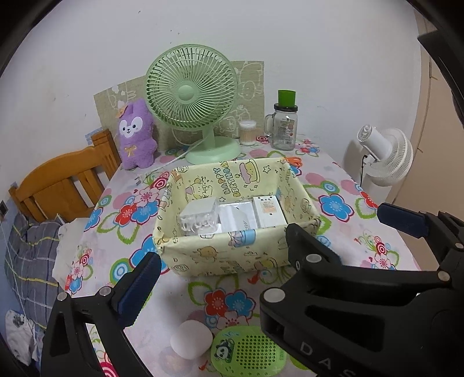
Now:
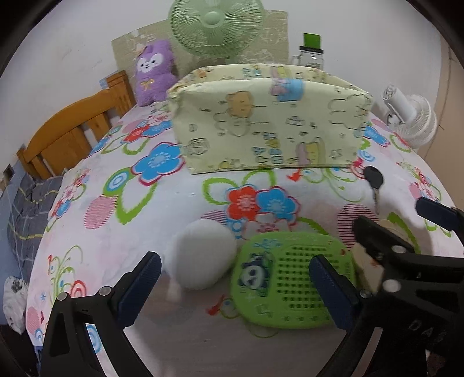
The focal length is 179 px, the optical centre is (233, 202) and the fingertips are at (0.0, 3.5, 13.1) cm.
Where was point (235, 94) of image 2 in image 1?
[203, 248]
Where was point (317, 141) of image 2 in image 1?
[270, 259]
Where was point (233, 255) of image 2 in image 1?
[210, 341]
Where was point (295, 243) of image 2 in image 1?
[248, 333]
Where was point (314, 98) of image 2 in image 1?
[264, 241]
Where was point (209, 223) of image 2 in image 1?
[195, 324]
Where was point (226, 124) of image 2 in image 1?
[199, 258]
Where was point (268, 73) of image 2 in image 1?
[237, 170]
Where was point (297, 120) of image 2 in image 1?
[251, 253]
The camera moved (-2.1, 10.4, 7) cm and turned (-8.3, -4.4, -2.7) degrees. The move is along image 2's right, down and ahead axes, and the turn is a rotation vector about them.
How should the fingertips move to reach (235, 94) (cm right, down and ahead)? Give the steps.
In image 1: (203, 248)
Lens distortion: too large to triangulate
Depth by eye ≈ 12.1 cm
Right of the camera ≈ 0.1 cm
Down from the camera ≈ -8.5 cm
From the fingertips = (right, down, depth) - fingertips = (0.1, -8.5, 12.1) - (0.0, 3.5, 13.1) = (0.1, -12.0, -1.0) cm
If I closed now, would that point be between the fingertips? no
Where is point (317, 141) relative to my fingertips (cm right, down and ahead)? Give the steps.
In image 1: (270, 259)
Lens distortion: too large to triangulate
Depth by eye ≈ 15.5 cm
Right of the camera ≈ 8.3 cm
Down from the camera ≈ -6.1 cm
From the fingertips = (right, down, depth) - fingertips = (8.3, -6.1, 15.5) - (0.0, 3.5, 13.1) = (8.3, -9.6, 2.4) cm
If I closed now, would that point be between the fingertips? no
